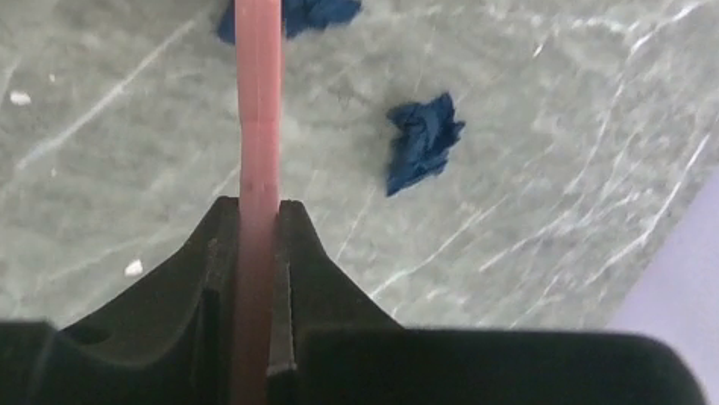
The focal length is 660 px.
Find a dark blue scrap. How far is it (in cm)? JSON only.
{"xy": [427, 122], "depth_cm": 36.7}
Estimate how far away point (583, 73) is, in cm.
42.0
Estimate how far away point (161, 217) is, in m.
0.326
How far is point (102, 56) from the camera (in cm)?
28.3
